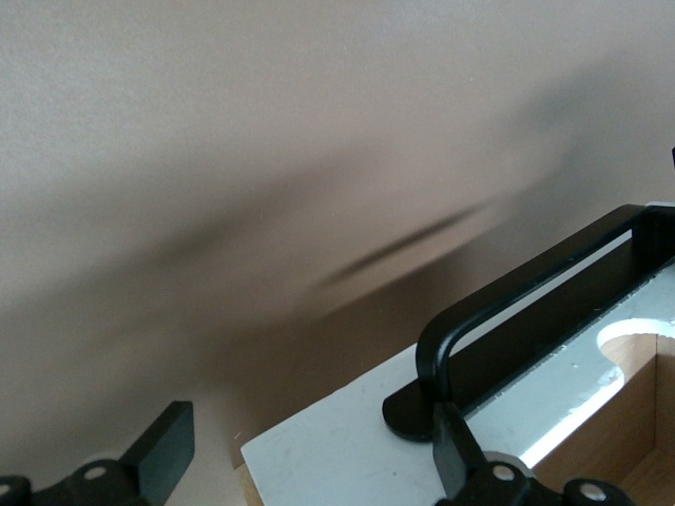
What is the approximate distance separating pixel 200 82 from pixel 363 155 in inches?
4.75

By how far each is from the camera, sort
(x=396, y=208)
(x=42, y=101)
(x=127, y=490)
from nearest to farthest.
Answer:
(x=127, y=490)
(x=42, y=101)
(x=396, y=208)

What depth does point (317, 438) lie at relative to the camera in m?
0.188

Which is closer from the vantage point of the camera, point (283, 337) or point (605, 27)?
point (283, 337)

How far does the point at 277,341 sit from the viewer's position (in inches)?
11.90

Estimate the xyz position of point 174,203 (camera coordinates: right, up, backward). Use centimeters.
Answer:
(-10.0, 3.2, -24.6)

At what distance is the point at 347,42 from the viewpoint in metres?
0.276

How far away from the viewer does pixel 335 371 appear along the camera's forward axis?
13.20 inches

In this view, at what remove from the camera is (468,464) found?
0.110 meters

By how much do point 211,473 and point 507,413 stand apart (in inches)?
8.92

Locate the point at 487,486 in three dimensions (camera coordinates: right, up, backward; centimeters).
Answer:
(3.6, -5.5, -9.8)

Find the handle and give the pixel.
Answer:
(527,306)

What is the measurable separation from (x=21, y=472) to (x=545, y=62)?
503 millimetres

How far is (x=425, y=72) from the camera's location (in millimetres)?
312

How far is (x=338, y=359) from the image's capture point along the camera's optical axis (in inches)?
13.12

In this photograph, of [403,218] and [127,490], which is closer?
[127,490]

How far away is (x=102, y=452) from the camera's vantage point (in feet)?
0.847

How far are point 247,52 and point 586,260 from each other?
24.1 centimetres
